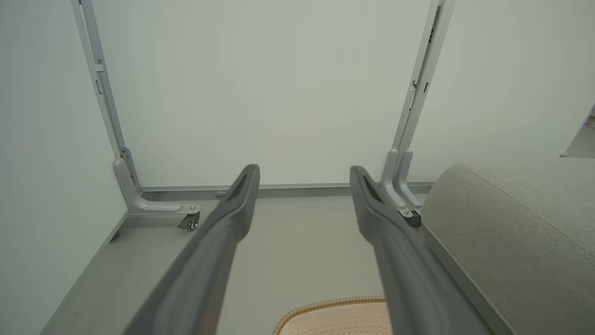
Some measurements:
the point at <504, 280> z distance from camera (mm): 452
camera-nearest of the point at <454, 109> and the point at <366, 274>: point at <366, 274>
the point at <424, 152> z-depth (mm): 933
sensor-to-point at <515, 83> distance (mm): 842
range to the point at <160, 74> (mm): 646
estimated depth of the point at <228, 42> (mm): 639
